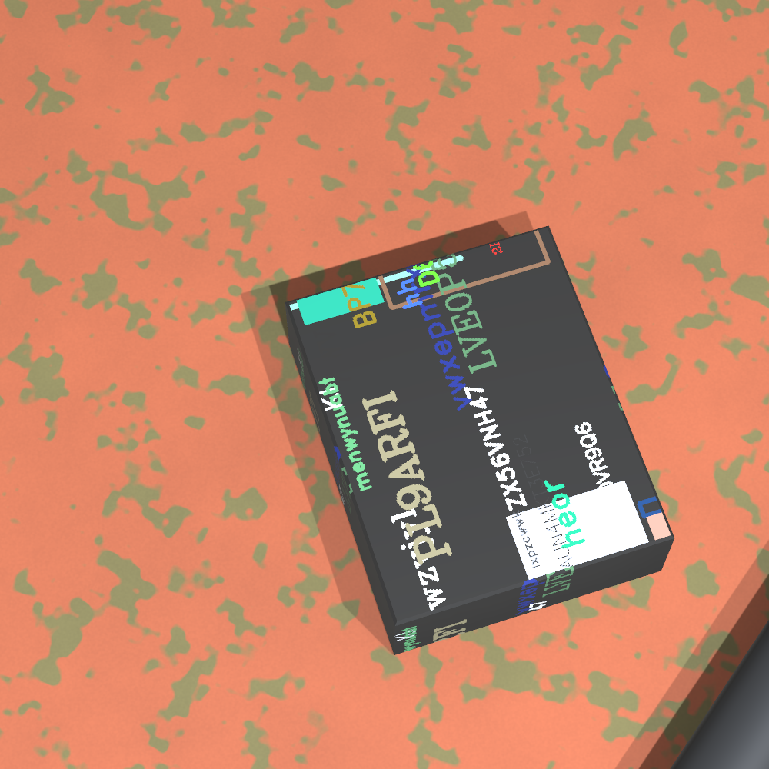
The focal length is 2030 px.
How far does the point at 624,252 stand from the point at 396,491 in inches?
4.15

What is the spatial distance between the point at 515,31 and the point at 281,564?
17.4cm

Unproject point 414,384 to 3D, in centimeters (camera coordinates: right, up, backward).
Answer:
(0.8, 0.0, -51.0)

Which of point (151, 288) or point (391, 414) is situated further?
point (151, 288)

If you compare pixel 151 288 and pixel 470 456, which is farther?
pixel 151 288

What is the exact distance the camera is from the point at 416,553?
0.493 metres

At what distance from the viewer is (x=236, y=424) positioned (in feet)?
1.757

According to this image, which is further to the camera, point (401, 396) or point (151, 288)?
point (151, 288)

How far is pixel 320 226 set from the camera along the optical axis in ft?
1.833

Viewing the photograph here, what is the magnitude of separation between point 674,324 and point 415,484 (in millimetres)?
95

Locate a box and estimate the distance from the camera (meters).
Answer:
(476, 439), 0.505 meters

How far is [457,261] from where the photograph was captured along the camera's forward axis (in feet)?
1.720

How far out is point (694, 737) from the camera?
485 millimetres

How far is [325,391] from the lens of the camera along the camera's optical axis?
0.510m

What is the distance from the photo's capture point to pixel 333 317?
518 millimetres

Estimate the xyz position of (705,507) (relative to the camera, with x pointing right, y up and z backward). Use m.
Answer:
(0.083, -0.032, -0.527)

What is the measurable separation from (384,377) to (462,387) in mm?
20

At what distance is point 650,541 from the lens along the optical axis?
19.45 inches
